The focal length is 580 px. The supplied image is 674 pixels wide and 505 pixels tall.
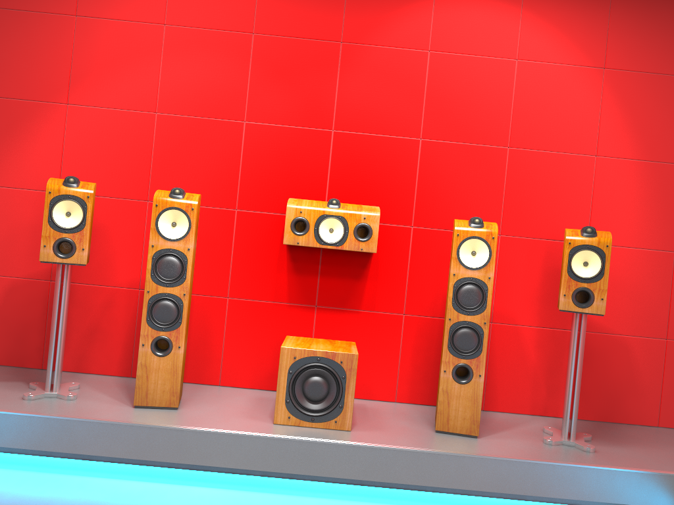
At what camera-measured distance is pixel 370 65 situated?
3.30 meters

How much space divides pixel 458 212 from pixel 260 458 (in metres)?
1.70

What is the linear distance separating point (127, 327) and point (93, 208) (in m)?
0.75

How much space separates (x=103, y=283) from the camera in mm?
3284

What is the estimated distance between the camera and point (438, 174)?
130 inches

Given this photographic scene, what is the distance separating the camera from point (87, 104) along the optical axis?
3283mm

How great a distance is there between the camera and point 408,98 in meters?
3.30

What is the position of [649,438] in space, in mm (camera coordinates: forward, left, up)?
(3064, -1639, -976)

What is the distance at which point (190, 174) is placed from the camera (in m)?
3.29

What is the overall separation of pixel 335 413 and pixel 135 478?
36.0 inches

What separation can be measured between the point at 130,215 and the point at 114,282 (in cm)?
39

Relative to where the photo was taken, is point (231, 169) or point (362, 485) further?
point (231, 169)

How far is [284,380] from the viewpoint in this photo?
106 inches

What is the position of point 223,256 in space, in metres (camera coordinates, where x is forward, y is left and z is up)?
(3.29, 0.64, -0.02)

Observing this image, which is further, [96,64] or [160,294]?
[96,64]

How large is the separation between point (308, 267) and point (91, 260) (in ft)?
4.00

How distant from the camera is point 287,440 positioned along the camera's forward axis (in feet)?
8.22

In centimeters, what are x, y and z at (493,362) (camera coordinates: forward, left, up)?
(331, -89, -62)

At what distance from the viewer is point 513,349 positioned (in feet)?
10.9

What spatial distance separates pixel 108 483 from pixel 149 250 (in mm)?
1025

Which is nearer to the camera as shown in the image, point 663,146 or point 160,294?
point 160,294
